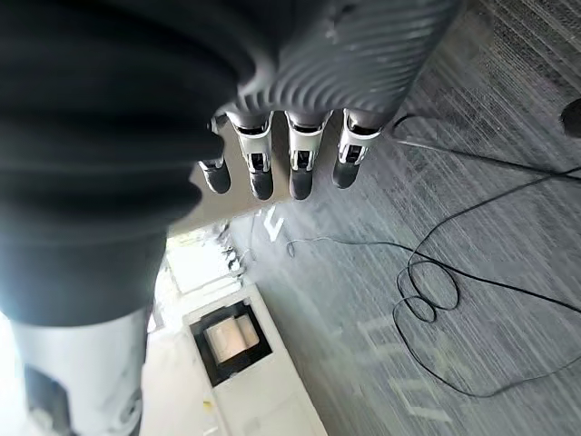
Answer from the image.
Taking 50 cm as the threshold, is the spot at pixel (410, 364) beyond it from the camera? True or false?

true

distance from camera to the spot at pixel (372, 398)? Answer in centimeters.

approx. 149.8 cm

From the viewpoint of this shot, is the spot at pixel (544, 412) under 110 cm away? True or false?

true

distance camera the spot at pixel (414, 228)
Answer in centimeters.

approx. 88.0 cm

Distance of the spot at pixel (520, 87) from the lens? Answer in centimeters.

approx. 54.7 cm

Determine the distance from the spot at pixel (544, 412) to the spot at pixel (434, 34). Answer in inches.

approx. 40.6 in

